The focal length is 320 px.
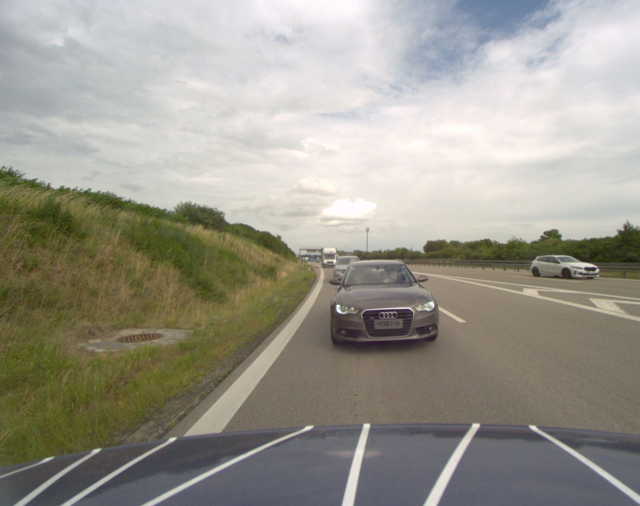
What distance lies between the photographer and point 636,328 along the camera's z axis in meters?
5.84

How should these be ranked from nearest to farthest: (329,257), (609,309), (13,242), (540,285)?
1. (609,309)
2. (13,242)
3. (540,285)
4. (329,257)

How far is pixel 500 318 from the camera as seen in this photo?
765 centimetres

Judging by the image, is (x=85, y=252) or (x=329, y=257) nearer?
(x=85, y=252)

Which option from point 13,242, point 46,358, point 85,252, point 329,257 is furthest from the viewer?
point 329,257

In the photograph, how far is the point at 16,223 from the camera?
10.7 metres

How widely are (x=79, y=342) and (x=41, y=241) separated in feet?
17.7

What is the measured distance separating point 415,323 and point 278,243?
68618mm

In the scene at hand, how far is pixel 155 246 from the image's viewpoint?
14660 mm

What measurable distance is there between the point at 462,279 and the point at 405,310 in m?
16.7

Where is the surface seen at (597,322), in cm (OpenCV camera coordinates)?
(651, 162, 659)

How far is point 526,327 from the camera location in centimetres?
648

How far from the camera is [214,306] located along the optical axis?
1353 centimetres

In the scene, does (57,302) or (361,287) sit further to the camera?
(57,302)

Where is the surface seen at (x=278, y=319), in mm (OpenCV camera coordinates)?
(-1085, 1913, 9420)

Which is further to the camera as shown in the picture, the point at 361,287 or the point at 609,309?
the point at 609,309

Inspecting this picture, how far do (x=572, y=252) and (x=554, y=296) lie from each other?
4136cm

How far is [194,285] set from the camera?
14.5 metres

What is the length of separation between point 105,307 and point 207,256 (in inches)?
430

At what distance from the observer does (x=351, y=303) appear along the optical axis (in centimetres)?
538

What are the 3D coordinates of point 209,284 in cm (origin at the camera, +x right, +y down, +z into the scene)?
(-438, 134, 1419)

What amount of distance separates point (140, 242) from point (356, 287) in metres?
11.2

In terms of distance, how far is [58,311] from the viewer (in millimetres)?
8071
